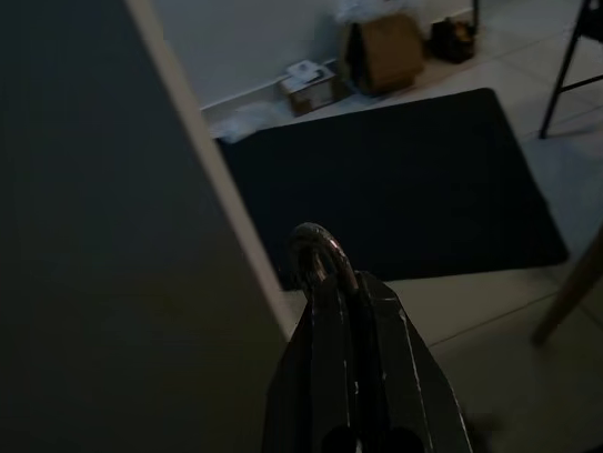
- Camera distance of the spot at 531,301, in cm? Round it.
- 87 centimetres or so.
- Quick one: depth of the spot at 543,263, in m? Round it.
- 0.92 metres.
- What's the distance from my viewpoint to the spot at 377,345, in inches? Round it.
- That's 3 inches.
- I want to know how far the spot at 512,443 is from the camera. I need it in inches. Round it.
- Around 30 inches.
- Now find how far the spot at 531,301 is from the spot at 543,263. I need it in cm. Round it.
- My estimate is 10 centimetres.
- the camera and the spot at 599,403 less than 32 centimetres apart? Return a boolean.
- false
